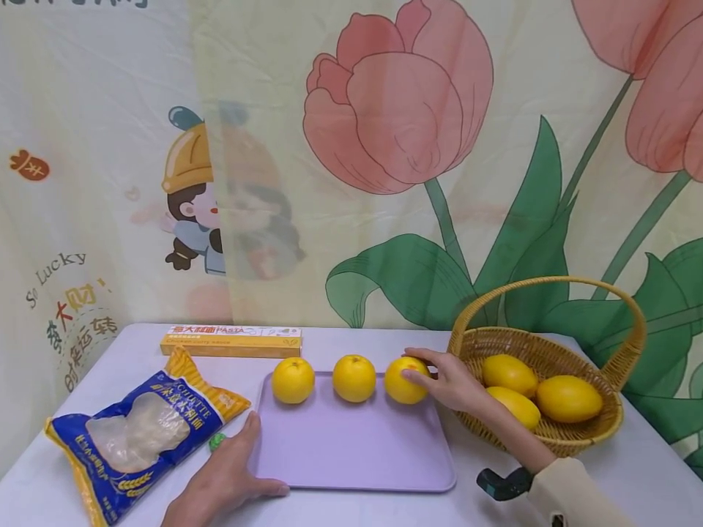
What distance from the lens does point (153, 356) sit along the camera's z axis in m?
0.66

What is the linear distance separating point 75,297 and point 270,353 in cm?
45.6

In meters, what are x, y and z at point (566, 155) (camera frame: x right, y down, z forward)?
(0.350, -0.197, 0.607)

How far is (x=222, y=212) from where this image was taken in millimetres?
619

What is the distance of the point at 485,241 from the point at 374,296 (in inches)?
9.92

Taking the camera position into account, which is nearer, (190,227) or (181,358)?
(181,358)

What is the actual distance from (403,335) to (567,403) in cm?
39.4

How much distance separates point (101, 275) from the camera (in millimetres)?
689

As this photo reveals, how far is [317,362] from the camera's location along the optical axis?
0.69 meters

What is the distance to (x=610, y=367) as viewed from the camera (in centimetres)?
59.3

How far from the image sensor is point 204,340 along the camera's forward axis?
0.67 metres

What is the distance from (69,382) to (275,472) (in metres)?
0.47

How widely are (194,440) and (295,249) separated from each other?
0.39 m

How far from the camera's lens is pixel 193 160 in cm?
57.9

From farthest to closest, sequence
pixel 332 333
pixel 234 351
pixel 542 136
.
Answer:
pixel 332 333 → pixel 234 351 → pixel 542 136

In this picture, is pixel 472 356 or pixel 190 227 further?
pixel 472 356

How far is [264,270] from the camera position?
0.70 meters

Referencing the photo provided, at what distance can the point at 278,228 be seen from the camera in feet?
2.11

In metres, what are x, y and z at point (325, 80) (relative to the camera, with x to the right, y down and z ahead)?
(-0.039, -0.299, 0.506)

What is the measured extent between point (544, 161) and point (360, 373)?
498mm

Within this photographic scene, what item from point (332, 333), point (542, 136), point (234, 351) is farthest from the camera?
point (332, 333)

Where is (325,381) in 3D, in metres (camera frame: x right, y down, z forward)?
(-0.050, 0.246, 0.645)

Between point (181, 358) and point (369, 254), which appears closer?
point (181, 358)
